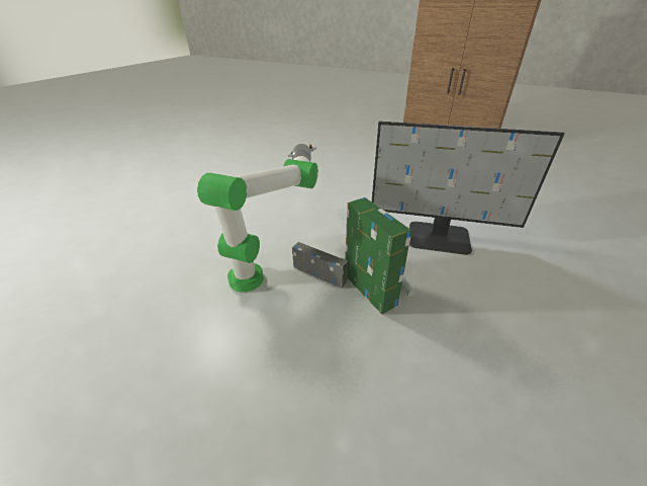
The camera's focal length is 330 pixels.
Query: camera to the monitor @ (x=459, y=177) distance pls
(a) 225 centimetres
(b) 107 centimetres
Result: (b)
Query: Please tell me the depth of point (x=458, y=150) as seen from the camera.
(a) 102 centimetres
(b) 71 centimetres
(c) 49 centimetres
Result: (a)
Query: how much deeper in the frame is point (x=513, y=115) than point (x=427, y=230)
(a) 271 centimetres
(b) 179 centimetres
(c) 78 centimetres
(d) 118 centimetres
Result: (d)
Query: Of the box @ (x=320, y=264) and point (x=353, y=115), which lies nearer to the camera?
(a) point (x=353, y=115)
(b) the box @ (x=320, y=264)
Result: (b)
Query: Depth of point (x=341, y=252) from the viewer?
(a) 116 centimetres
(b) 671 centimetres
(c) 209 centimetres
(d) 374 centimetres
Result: (a)
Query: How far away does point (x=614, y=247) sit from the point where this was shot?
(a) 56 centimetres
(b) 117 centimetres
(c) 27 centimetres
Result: (b)
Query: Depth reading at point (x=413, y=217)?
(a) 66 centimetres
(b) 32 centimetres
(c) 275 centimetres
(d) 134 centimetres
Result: (d)
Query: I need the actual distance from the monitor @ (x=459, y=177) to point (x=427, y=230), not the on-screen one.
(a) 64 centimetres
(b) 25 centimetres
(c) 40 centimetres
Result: (b)
